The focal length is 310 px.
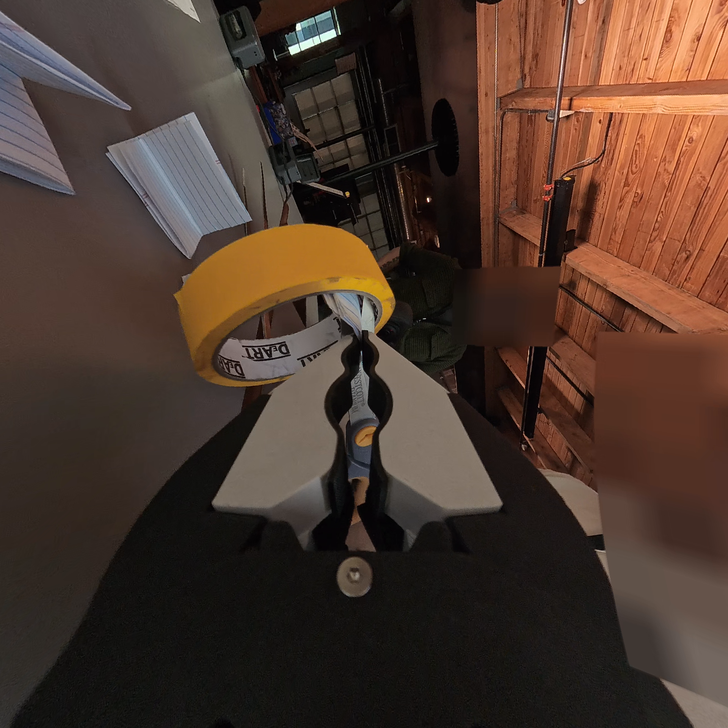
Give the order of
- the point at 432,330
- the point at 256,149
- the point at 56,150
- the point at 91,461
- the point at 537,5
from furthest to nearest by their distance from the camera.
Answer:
the point at 537,5 > the point at 432,330 > the point at 256,149 > the point at 56,150 > the point at 91,461

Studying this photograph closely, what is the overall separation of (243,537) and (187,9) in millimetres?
630

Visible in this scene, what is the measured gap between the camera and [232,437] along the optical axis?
8.1cm

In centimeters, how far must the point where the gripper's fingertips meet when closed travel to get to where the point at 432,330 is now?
121.6

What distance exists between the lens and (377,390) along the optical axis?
0.335ft

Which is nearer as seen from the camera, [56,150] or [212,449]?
[212,449]

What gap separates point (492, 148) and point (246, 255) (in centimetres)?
472.4

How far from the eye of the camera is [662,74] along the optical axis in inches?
80.72

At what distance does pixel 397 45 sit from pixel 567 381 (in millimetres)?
5682

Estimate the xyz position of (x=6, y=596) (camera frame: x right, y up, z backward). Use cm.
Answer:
(-8.9, -5.8, -7.6)

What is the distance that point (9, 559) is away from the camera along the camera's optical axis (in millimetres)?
79

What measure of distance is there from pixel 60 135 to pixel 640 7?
3587mm

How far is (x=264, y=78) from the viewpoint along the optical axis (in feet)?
10.703

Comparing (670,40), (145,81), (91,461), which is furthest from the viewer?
(670,40)

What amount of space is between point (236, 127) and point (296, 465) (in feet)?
1.843

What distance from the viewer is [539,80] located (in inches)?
123.10

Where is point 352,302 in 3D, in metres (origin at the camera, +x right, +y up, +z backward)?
(-0.005, 0.026, -0.132)

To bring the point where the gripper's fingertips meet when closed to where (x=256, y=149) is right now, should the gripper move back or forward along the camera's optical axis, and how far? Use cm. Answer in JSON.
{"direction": "forward", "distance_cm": 38.8}

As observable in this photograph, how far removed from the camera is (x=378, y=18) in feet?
15.006

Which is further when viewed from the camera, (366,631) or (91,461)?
(91,461)

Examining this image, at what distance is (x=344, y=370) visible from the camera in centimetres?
10.7

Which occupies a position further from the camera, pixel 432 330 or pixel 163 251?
pixel 432 330

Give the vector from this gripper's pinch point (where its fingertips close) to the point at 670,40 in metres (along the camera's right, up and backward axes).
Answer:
(1.953, 2.046, -1.790)

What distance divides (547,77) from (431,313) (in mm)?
3459

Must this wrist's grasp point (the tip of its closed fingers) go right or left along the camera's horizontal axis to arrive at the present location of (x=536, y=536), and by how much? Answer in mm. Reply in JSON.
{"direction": "right", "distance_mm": 34}

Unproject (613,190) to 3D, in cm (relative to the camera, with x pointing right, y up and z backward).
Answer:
(218.8, 152.2, -268.1)

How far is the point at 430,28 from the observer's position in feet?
9.898
